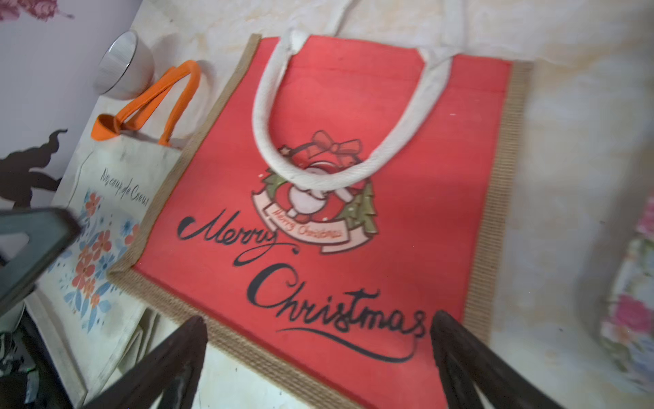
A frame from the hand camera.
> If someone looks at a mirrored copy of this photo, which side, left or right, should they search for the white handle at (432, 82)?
left
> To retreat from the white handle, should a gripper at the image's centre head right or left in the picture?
left
